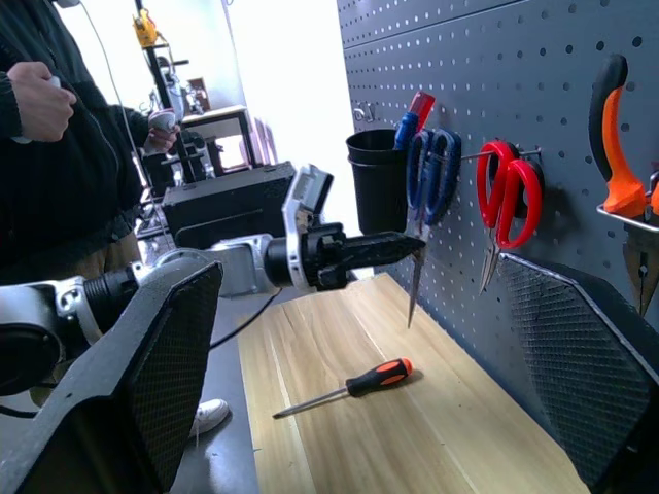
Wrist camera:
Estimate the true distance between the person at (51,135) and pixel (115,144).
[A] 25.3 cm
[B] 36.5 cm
[A]
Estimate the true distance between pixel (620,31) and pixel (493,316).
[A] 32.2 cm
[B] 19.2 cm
[A]
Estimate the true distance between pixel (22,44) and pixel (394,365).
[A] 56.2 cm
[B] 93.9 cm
[B]
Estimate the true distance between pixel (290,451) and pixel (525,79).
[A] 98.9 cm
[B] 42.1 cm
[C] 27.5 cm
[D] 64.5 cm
[B]
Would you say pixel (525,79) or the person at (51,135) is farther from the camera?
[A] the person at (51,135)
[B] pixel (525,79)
[A]
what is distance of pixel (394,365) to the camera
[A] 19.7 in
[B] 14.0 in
[A]
